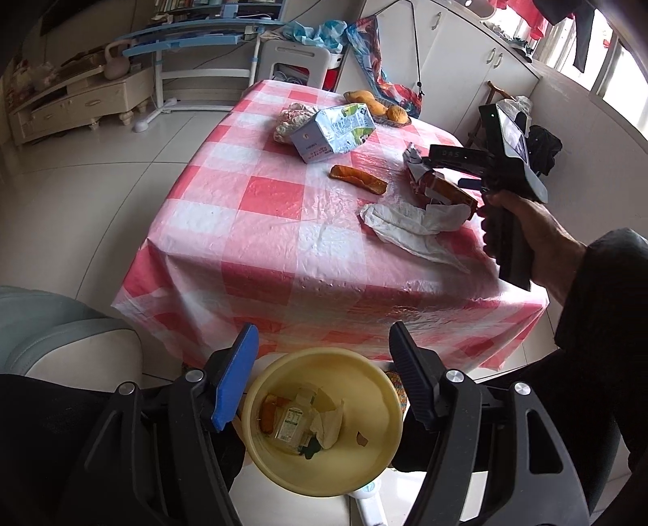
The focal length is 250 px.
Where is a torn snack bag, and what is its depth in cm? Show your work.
Pixel: (359, 178)
Endpoints: (331, 168), (386, 188)
Apparent size = √((386 − 331)² + (188 − 168)²) = 59 px
True size ≈ 6.5 cm
Depth = focal length × true size / apparent size = 250 × 6.5 / 59 = 27.5 cm
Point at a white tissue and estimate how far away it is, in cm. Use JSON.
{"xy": [403, 225], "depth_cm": 23.4}
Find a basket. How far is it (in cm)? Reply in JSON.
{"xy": [379, 119], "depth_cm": 40.1}
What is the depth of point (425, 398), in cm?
7.0
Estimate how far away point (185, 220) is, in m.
0.180
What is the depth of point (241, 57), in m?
0.986
